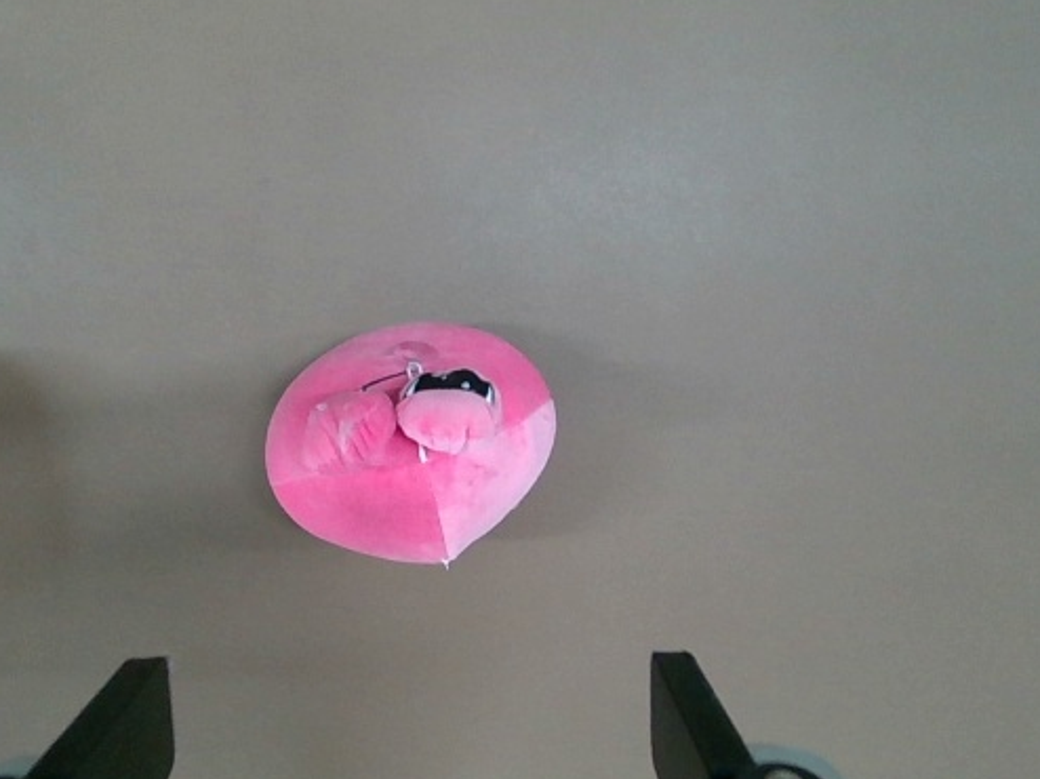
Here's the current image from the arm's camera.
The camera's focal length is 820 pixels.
Operator: Determine the physical width of the toy near x=411, y=434.
(1) 0.341 m
(2) 0.176 m
(3) 0.660 m
(4) 1.277 m
Robot: (2)
